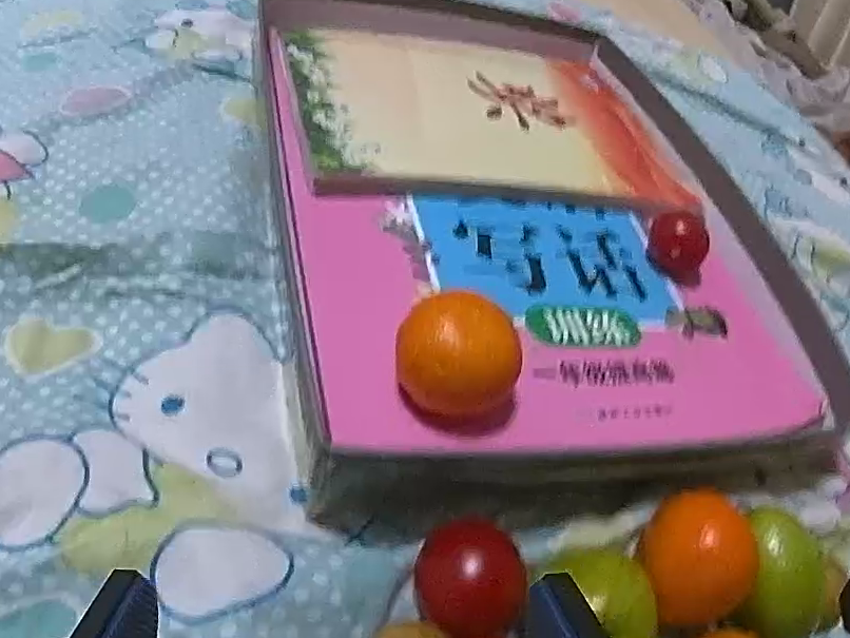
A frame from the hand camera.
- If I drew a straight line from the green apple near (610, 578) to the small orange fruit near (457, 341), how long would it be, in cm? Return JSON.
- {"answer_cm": 7.7}
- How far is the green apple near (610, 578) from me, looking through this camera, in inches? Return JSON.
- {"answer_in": 6.2}
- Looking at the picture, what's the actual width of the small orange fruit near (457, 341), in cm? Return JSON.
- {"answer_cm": 3.7}
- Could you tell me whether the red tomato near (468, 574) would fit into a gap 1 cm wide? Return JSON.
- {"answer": false}
